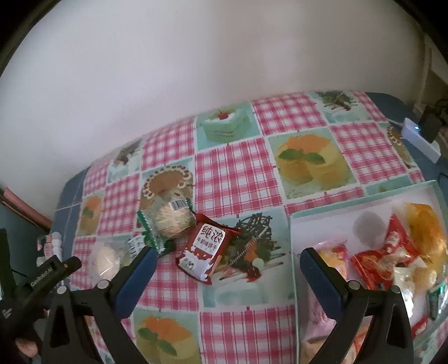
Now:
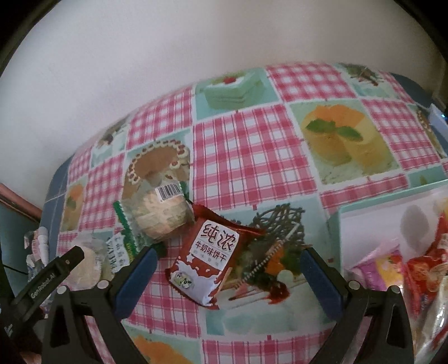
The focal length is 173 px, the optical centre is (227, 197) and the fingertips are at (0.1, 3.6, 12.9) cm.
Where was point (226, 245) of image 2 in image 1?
[217, 239]
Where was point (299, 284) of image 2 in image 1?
[268, 268]
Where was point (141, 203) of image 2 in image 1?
[159, 212]
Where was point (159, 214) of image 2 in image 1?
[172, 220]
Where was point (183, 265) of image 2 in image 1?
[188, 253]
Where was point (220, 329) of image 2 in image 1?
[213, 303]
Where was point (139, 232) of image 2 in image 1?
[157, 232]
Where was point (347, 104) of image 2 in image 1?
[316, 133]
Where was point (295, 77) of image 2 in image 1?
[275, 112]
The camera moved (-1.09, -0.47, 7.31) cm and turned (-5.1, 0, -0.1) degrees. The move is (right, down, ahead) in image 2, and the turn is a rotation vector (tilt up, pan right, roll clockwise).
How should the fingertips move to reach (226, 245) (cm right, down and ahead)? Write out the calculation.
Match in image 1: (217, 239)
Lens distortion: small
With the camera's turn undone = (217, 239) rotated by (5.1, 0, 0.1) degrees = (217, 223)
Disparity in y = 223 - 245 = -22 px
Pixels from centre = 223 - 197 = 26 px
Depth = (focal length * move down - pixels from centre * move ahead) / disparity = (173 * (-0.47) - 26 * 7.31) / (-22) = (-81.31 - 190.06) / (-22) = -271.37 / (-22) = 12.3 cm
Right of the camera = (x - centre x) * depth / focal length = (226 - 227) * 12.3 / 173 = -0.1 cm
Down from the camera = (y - centre y) * depth / focal length = (245 - 197) * 12.3 / 173 = 3.4 cm
Offset = (right, down, depth) - fingertips = (-0.1, 3.4, 12.3) - (0.1, 3.6, 12.9) = (-0.2, -0.2, -0.6) cm
Would the fingertips close on that exact spot? yes
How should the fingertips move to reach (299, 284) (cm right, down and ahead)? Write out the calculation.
Match in image 1: (268, 268)
Lens distortion: too large to triangulate
Depth by eye: about 11.9 cm
Right of the camera: about 5.9 cm
Down from the camera: about 7.1 cm
Offset = (right, down, depth) - fingertips = (5.9, 7.1, 11.9) - (0.1, 3.6, 12.9) = (5.8, 3.5, -1.0) cm
Would the fingertips close on that exact spot? no
